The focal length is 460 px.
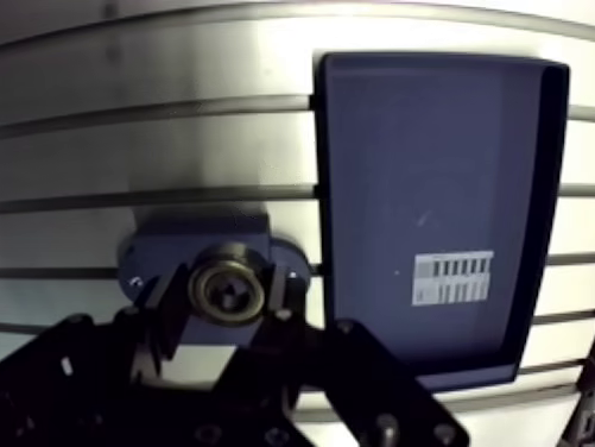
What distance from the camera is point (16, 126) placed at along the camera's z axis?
24.0 centimetres

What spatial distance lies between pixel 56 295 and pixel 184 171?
13.6 cm

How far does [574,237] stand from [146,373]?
0.270m

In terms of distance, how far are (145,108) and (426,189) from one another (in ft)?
0.533

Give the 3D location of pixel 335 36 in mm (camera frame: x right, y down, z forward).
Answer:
(19, -95, 217)

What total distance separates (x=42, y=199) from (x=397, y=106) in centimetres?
22.3

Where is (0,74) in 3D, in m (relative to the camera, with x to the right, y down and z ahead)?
(-0.179, -0.090, 0.220)

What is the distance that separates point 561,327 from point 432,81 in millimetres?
211

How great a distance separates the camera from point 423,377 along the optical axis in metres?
0.276

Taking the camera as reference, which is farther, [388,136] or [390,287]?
[390,287]

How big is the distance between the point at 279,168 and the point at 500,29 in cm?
14.4

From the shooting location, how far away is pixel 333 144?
21.0cm

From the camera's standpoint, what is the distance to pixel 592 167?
0.242 m

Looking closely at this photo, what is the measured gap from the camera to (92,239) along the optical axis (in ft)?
0.870

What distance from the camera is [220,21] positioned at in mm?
214

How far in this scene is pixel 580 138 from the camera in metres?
0.236

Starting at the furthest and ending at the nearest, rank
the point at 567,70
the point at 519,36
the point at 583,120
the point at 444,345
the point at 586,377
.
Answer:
1. the point at 586,377
2. the point at 444,345
3. the point at 583,120
4. the point at 519,36
5. the point at 567,70

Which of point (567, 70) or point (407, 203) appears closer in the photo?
point (567, 70)

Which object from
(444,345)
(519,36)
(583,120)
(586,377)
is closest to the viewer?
(519,36)

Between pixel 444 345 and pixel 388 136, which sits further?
pixel 444 345

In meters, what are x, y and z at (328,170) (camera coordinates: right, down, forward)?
(0.015, -0.026, 0.221)

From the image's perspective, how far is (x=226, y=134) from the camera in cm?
23.9

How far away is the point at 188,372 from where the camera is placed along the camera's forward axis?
30.9 centimetres
